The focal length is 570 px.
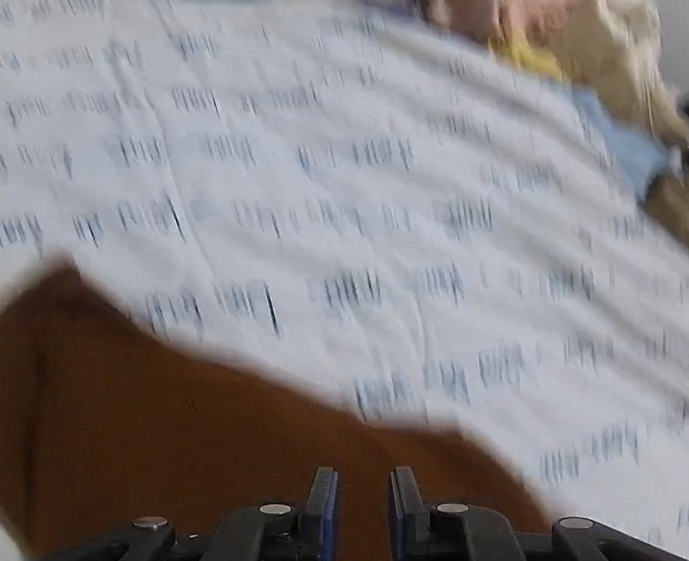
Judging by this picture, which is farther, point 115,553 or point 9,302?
point 9,302

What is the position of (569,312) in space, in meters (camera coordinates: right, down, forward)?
(0.154, 0.020, 0.369)

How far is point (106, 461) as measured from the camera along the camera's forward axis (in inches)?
7.24

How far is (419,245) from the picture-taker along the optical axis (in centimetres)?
36.9

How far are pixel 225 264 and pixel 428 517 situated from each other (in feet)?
0.740

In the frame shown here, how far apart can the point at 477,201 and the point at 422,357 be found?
16.7 cm

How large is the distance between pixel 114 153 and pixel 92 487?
22.6cm

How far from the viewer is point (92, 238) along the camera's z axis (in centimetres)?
28.2

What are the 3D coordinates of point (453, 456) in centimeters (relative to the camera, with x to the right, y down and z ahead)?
(4.5, 7.2, 22.3)

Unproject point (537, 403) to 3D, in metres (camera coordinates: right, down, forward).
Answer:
(0.110, 0.069, 0.306)

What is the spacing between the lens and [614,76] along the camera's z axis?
78.0 centimetres

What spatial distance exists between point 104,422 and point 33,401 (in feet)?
0.104

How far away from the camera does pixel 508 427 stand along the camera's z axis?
0.945ft

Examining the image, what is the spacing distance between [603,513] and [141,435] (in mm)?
237

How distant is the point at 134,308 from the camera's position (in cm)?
26.2

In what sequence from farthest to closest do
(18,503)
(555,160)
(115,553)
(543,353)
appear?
(555,160), (543,353), (18,503), (115,553)

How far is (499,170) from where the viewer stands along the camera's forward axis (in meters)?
0.460

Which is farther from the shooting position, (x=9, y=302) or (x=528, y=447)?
(x=528, y=447)

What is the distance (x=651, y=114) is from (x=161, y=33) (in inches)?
27.39

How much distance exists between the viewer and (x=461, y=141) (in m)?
0.476

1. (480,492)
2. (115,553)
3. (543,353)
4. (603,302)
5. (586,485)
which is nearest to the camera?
(115,553)

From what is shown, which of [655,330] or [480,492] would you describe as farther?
[655,330]

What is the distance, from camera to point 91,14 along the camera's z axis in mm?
422
